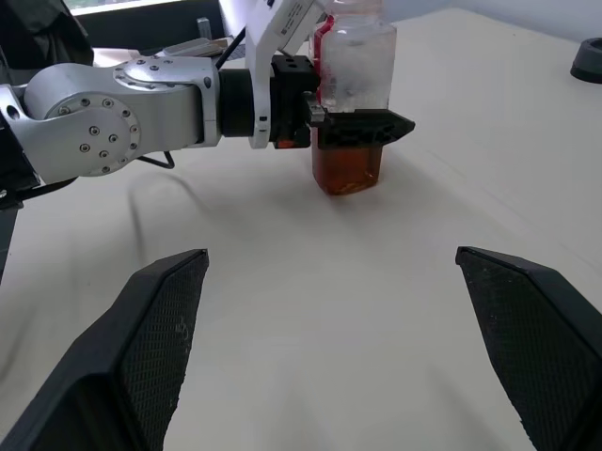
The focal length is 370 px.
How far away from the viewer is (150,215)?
1.021 ft

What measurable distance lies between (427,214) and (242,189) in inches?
6.19

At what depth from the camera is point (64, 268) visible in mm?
274

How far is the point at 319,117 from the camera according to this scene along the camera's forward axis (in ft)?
0.784

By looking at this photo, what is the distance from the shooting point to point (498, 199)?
0.289m

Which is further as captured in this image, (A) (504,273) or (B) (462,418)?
(B) (462,418)

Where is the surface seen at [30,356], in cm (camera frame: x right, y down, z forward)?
(-16.3, 8.1, 22.2)

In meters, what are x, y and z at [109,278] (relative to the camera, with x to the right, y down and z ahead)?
(-0.134, 0.039, 0.263)

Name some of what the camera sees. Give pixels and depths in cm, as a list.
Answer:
- bottle [353,94]: 26.0 cm
- amber drink [347,171]: 29.7 cm

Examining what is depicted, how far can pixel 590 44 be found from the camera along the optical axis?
442mm

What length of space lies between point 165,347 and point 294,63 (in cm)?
23.2

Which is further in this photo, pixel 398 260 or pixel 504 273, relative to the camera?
pixel 398 260

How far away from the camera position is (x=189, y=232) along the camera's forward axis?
0.955ft

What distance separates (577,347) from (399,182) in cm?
26.5

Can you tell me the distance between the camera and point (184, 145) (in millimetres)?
256

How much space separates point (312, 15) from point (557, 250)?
0.728 ft

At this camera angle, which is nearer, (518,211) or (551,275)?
(551,275)

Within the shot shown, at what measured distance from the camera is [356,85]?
257 millimetres
